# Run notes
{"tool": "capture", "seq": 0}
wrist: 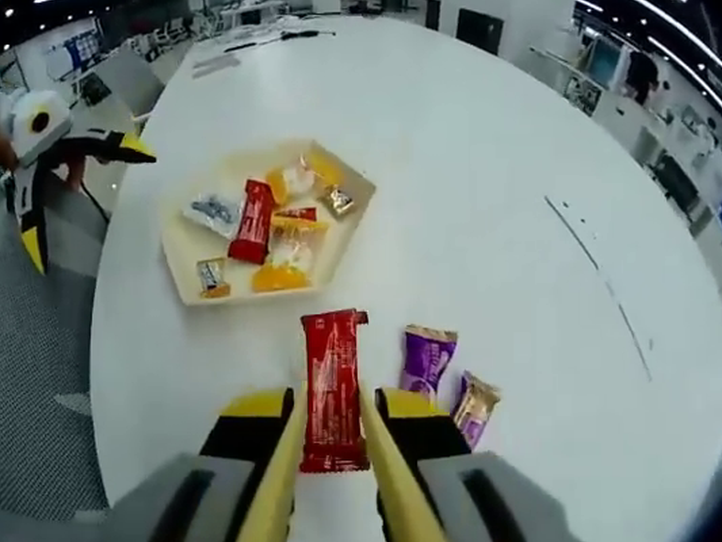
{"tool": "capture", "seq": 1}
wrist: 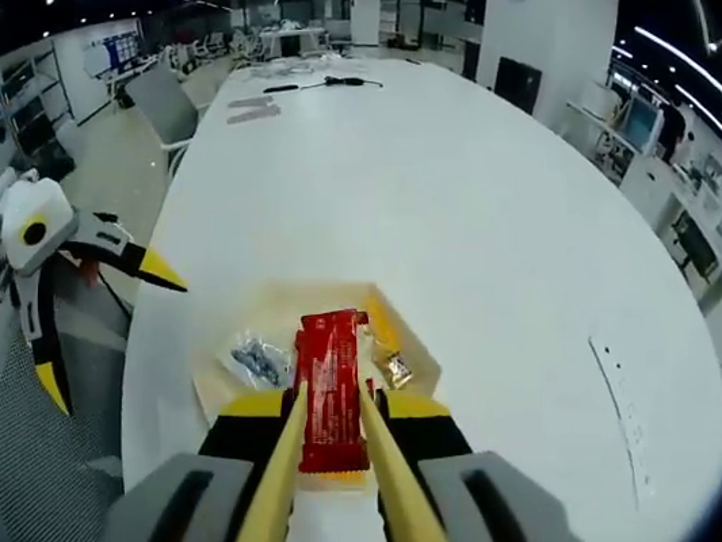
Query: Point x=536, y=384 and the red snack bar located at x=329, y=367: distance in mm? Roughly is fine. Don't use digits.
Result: Two hundred sixty-two millimetres
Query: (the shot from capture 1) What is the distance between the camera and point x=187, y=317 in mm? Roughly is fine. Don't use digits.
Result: Two hundred eighty-two millimetres
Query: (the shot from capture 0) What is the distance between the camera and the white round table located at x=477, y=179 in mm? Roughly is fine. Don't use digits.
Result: Three hundred thirty-three millimetres
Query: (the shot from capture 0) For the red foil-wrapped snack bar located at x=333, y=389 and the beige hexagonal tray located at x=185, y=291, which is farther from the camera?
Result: The beige hexagonal tray
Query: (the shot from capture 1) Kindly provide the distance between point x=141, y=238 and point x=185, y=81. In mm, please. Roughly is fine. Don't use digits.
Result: Four thousand four hundred sixty-six millimetres
